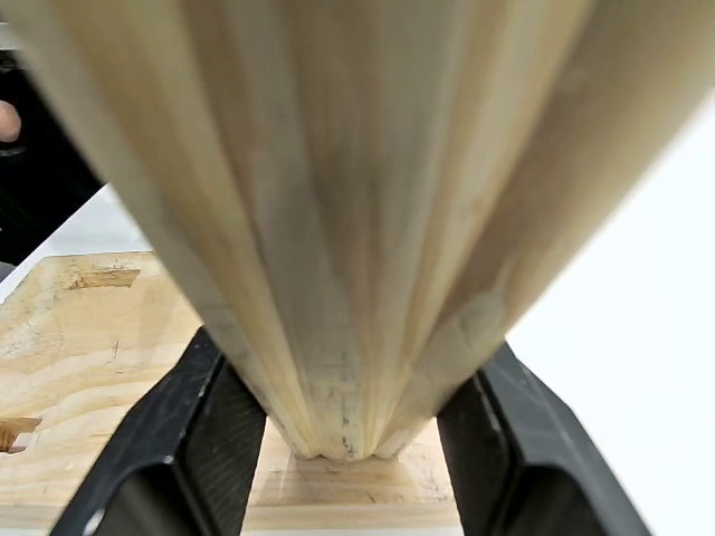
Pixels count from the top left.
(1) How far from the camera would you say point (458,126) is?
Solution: 10.6 centimeters
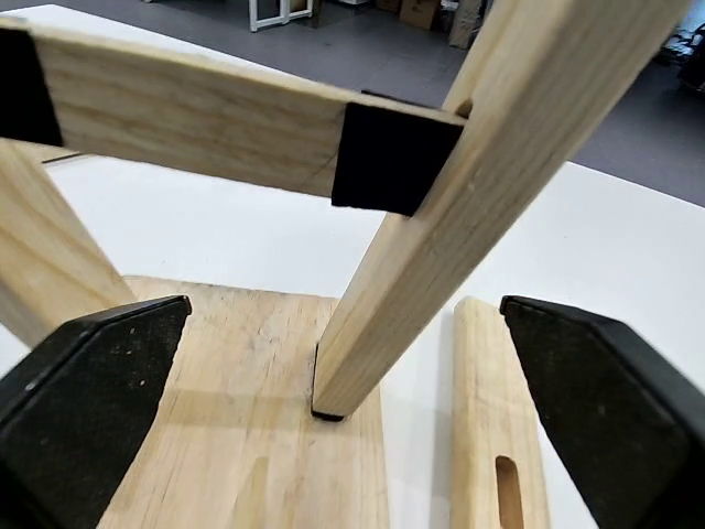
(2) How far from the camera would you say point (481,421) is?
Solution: 15.4 centimeters
